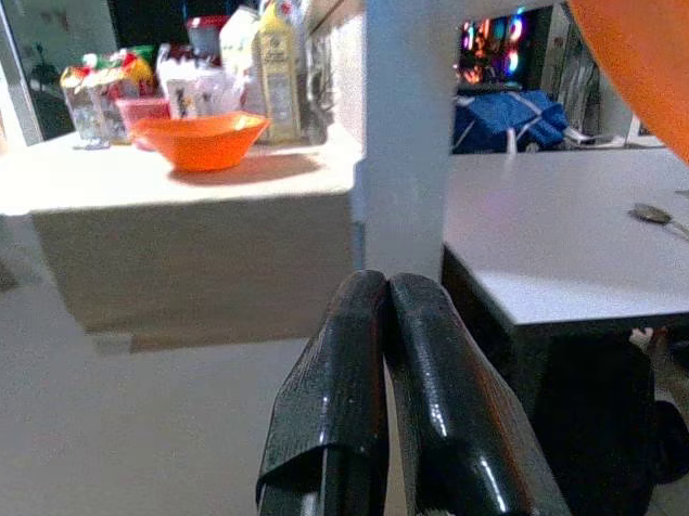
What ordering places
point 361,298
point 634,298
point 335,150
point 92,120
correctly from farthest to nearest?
1. point 92,120
2. point 335,150
3. point 634,298
4. point 361,298

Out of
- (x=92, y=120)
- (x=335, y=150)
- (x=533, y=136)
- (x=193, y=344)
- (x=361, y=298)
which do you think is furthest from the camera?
(x=533, y=136)

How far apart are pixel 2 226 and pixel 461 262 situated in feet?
1.51

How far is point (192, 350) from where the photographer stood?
1.672 ft

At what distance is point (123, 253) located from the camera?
1.443 feet

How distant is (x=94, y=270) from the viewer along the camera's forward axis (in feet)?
1.45

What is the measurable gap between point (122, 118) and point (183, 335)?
1.617 feet

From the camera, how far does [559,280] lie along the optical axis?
0.45m

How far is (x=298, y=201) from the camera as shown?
444 millimetres

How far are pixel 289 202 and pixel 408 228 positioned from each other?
132mm

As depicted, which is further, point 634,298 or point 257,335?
point 257,335

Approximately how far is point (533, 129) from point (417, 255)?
2.422ft

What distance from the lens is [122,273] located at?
44.8cm

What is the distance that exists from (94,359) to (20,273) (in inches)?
4.82

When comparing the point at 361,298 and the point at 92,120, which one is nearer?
the point at 361,298

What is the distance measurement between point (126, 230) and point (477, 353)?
0.43 meters

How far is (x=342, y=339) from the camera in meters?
0.07

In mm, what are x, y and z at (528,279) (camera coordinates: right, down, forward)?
(191, 22, 454)

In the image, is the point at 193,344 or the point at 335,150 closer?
the point at 193,344

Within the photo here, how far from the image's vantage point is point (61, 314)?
46.7cm

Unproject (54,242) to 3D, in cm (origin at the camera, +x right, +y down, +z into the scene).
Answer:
(-28.1, -1.5, 42.7)

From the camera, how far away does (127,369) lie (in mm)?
510

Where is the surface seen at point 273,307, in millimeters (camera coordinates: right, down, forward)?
(-78, 55, 491)
